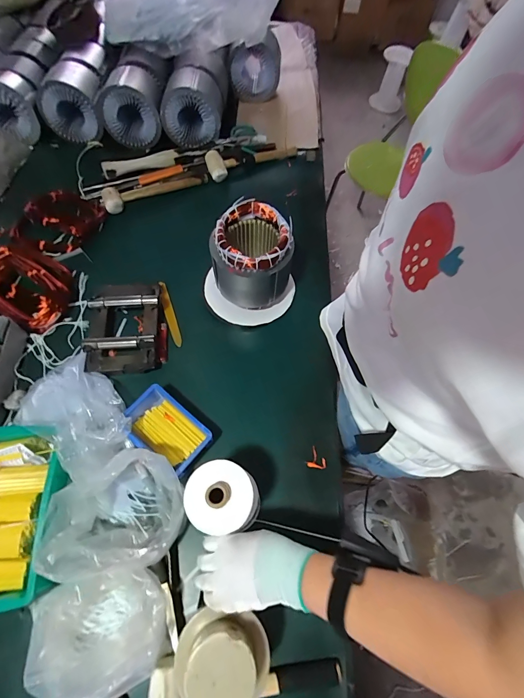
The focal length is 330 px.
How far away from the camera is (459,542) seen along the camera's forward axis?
1.240 metres

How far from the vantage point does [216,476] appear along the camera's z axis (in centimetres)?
44.5

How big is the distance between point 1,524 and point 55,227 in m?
0.645

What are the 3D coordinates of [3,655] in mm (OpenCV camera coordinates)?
(-371, 440, 476)

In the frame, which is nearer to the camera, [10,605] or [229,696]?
[229,696]

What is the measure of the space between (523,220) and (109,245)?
2.754 ft

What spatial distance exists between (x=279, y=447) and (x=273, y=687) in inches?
12.89

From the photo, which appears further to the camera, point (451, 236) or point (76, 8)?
point (76, 8)

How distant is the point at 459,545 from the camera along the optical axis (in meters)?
1.232

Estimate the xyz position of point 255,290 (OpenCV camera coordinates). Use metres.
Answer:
(-0.012, -0.111, 0.629)

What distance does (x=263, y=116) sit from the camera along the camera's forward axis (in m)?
1.050

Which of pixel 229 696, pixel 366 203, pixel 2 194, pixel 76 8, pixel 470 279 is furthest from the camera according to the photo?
pixel 366 203

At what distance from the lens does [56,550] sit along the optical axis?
47.0 centimetres

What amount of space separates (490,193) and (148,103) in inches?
40.27

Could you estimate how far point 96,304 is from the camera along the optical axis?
677 millimetres

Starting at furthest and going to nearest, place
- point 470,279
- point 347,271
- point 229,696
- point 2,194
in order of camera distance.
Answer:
point 347,271 → point 2,194 → point 229,696 → point 470,279

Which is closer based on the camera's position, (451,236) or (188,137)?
(451,236)

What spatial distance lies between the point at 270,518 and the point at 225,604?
6.72 inches

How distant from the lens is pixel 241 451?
0.602 m

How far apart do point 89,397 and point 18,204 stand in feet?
2.090

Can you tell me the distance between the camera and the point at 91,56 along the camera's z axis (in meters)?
1.007

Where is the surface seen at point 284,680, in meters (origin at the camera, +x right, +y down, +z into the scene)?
(0.031, 0.468, 0.463)

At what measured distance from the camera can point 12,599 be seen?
1.510 feet
